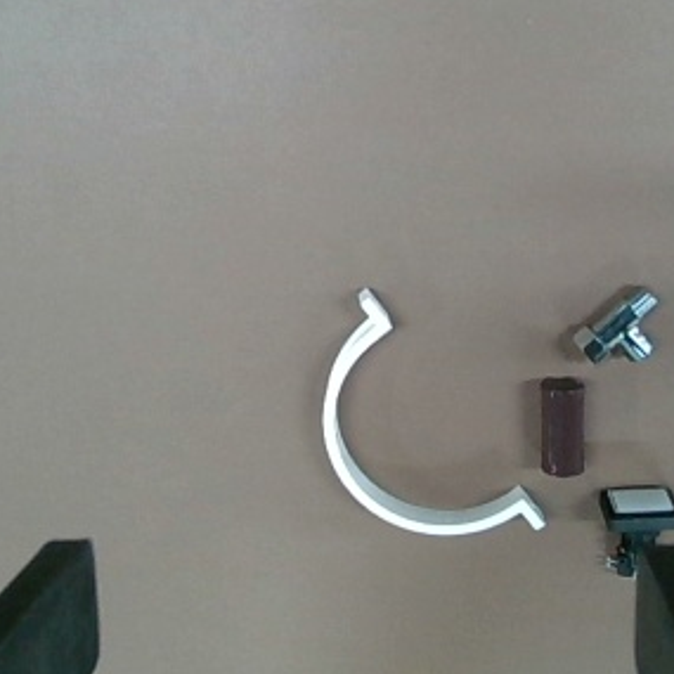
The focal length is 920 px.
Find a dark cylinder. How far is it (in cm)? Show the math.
Location: (561, 391)
Endpoints: (562, 377), (562, 476)
Size in pixels = 476 - 377 = 99 px
Physical size ≈ 6.7 cm
Distance from the camera = focal length · physical size / size in pixels = 920 · 6.7 / 99 = 62.3 cm
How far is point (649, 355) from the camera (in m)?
0.605
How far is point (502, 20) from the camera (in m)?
0.579
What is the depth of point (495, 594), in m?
0.649
